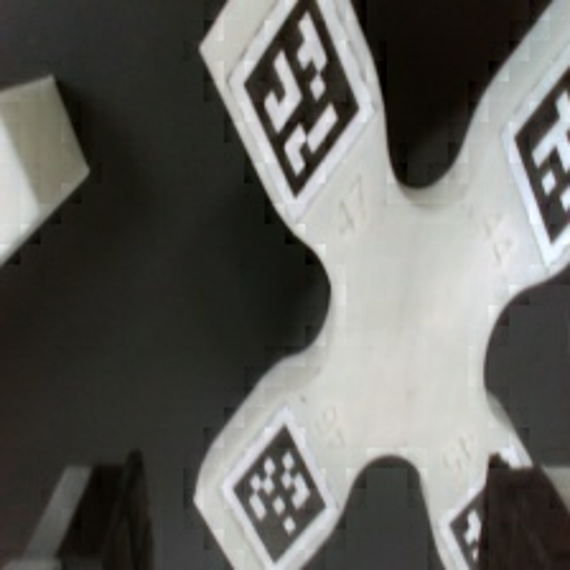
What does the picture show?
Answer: A close view of a white X-shaped piece with black and white coded markers on a dark surface, with part of a white block at the left and gripper fingers at the bottom.
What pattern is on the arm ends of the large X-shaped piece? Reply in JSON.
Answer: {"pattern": "square fiducial-style markers", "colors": ["black", "white"]}
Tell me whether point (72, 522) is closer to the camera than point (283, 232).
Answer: Yes
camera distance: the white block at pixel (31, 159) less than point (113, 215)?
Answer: Yes
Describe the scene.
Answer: A large white X-shaped piece with black and white square markers on its arms lies on a dark surface. Part of a white block shows at the left edge. Dark gripper fingers reach in from the bottom left and bottom right corners.
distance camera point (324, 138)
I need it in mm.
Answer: 97
